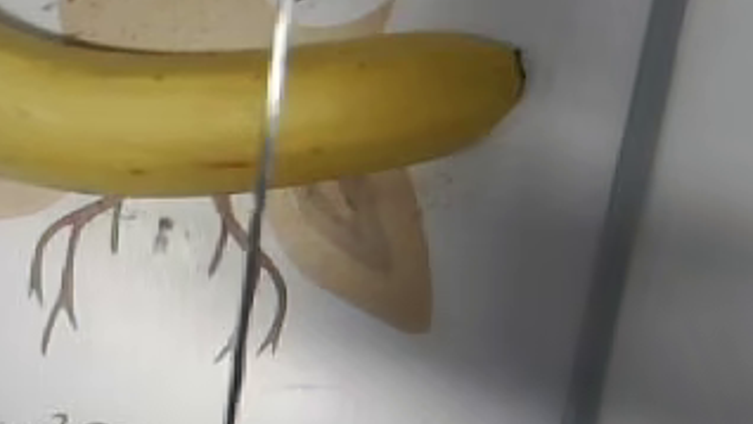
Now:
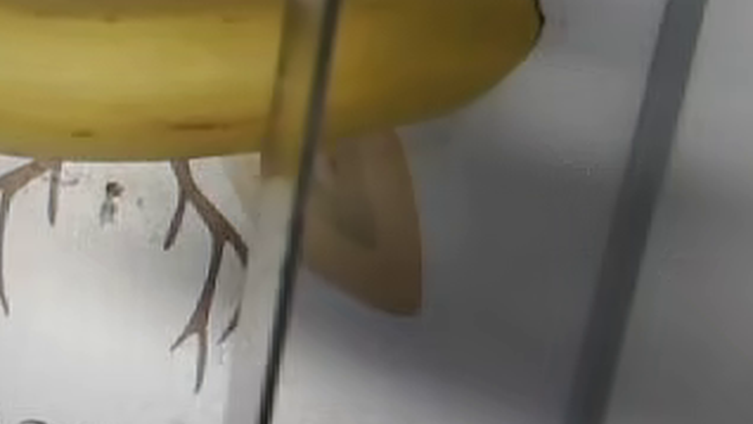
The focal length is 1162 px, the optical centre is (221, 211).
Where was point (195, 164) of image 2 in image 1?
[235, 200]
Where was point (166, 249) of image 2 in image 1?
[210, 275]
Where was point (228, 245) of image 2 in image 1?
[264, 271]
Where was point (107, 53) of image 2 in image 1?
[156, 105]
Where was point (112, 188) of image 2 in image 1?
[164, 222]
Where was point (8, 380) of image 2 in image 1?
[75, 387]
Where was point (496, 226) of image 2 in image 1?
[495, 253]
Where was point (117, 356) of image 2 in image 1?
[169, 367]
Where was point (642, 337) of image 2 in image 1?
[628, 351]
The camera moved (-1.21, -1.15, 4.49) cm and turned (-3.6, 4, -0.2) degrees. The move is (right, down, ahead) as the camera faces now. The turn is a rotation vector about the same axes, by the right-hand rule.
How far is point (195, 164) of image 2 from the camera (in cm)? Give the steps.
Match in image 1: (235, 200)
Lens distortion: small
Without the rotation = (235, 200) rotated by (3.6, -4, 0.2) degrees = (154, 127)
Disparity in x = 154 - 195 = -41 px
Pixels from centre = 154 - 221 = -67 px
Depth = (focal length · move right - pixels from centre · move ahead) / disparity = (1162 · (-1.21) - (-67) · 4.49) / (-41) = (-1406.02 - (-300.83)) / (-41) = -1105.19 / (-41) = 27.0 cm
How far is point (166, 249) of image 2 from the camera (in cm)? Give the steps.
Match in image 1: (210, 275)
Lens distortion: small
Without the rotation = (210, 275) rotated by (3.6, -4, 0.2) degrees = (129, 202)
Disparity in y = 202 - 249 = -47 px
Pixels from centre = 202 - 211 = -9 px
Depth = (focal length · move down - pixels from centre · move ahead) / disparity = (1162 · (-1.15) - (-9) · 4.49) / (-47) = (-1336.3 - (-40.41)) / (-47) = -1295.89 / (-47) = 27.6 cm
